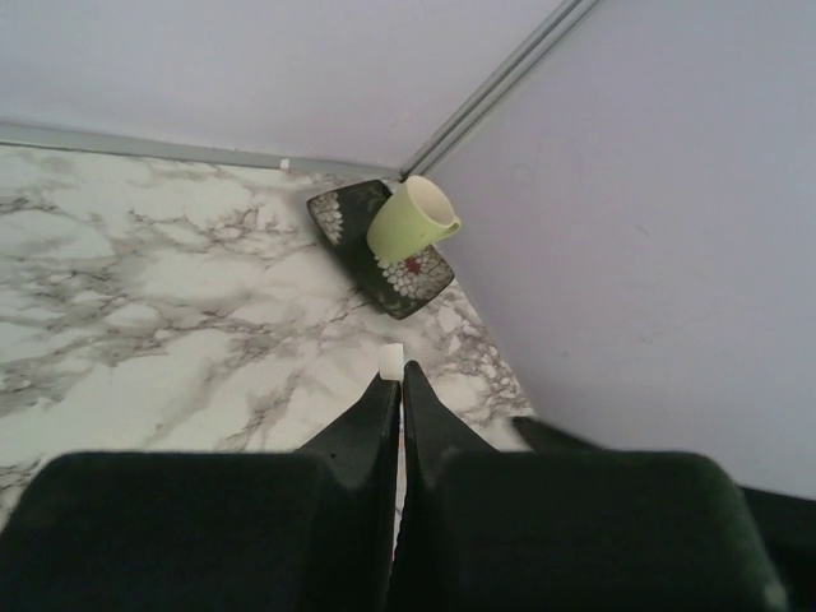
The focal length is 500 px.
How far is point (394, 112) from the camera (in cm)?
76.0
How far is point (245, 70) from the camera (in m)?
0.546
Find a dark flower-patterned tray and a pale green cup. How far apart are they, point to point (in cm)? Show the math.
Dark flower-patterned tray: at (403, 286), depth ~ 69.0 cm
Pale green cup: at (415, 217), depth ~ 61.8 cm
Difference across the image ~ 8.3 cm
Depth difference = 69.0 - 61.8 = 7.2 cm
Straight-line distance = sqrt(difference across the image**2 + depth difference**2) = sqrt(8.3**2 + 7.2**2) = 11.0 cm
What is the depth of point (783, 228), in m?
0.611
